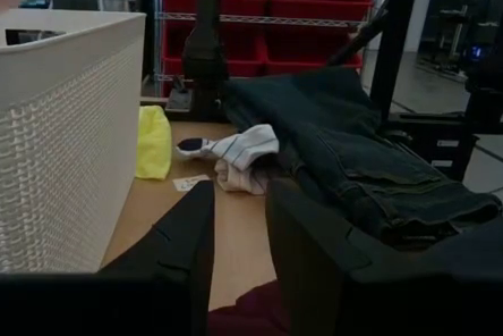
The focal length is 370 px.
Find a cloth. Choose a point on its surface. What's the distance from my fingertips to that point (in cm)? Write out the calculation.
Where the fingertips would meet: pixel (245, 199), depth ≈ 11.0 cm
Cloth: pixel (154, 126), depth ≈ 57.1 cm
Ahead = object depth − fingertip depth = 57.1 − 11.0 = 46.1 cm
Right of the fingertips ≈ -9.8 cm
Down from the fingertips ≈ -3.2 cm
Total distance = √(ahead² + right² + down²) = √(46.1² + (-9.8)² + (-3.2)²) = 47.2 cm
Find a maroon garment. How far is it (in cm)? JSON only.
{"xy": [257, 318], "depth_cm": 27.9}
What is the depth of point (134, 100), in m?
0.422
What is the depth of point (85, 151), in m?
0.266
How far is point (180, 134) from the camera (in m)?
0.701
